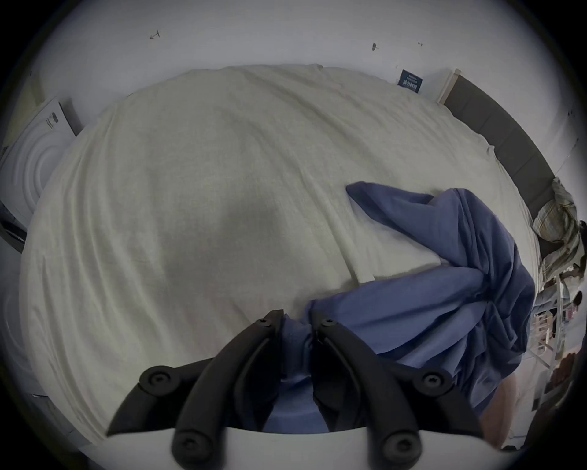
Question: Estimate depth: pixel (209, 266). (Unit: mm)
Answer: 122 millimetres

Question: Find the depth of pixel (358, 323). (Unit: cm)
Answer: 11.1 centimetres

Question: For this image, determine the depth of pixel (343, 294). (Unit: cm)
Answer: 12.0 centimetres

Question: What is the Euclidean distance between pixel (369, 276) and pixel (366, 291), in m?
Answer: 0.017 metres

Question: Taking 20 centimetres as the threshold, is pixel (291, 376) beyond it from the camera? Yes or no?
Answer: no

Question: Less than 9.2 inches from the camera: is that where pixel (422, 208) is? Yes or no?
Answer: yes

